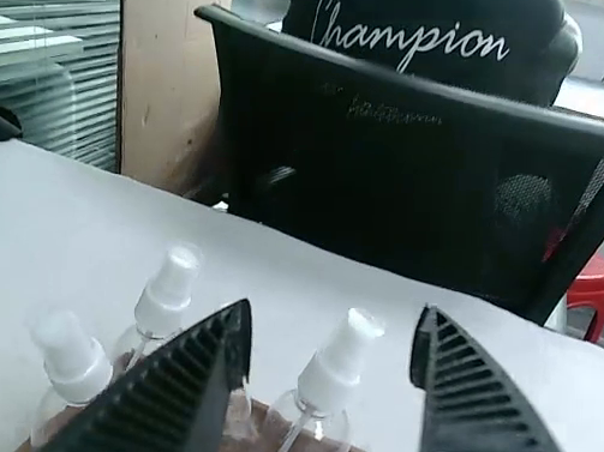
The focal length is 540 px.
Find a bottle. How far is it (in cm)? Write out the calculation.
Location: (165, 297)
Endpoints: (138, 300), (182, 322)
Size in the image = sqrt((182 - 138)^2 + (322 - 300)^2) = 49 px
Real size ≈ 2.4 cm
Depth = focal length * real size / size in the image = 540 * 2.4 / 49 = 26.4 cm
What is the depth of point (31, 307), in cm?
40.4
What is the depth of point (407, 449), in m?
0.354
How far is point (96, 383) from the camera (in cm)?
23.0
